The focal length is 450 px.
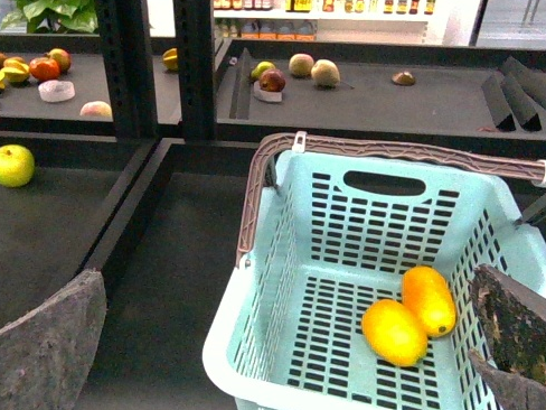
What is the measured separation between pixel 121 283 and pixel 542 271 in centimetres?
52.9

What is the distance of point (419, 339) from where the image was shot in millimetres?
542

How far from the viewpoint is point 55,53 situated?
138.7cm

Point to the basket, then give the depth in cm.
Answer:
(269, 282), 49.5 cm

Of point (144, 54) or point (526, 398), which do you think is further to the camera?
point (144, 54)

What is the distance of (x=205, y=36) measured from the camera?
2.649 ft

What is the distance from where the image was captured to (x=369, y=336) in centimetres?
56.5

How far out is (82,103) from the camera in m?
1.222

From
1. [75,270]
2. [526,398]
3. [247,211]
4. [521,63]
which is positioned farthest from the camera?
[521,63]

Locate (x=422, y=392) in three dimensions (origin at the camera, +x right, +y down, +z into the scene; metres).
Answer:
(0.169, 0.213, 0.528)

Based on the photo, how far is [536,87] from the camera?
137.4 centimetres

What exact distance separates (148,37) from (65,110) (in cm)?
48.1

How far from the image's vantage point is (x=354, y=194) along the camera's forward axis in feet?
2.050

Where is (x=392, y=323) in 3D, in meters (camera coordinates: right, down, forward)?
(0.141, 0.141, 0.551)

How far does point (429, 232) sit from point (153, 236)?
0.434 metres

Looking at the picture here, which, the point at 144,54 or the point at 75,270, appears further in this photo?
the point at 144,54

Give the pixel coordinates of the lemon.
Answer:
(393,333)

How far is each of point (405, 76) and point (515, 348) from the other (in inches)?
57.69

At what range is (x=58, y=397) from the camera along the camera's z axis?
0.267 feet
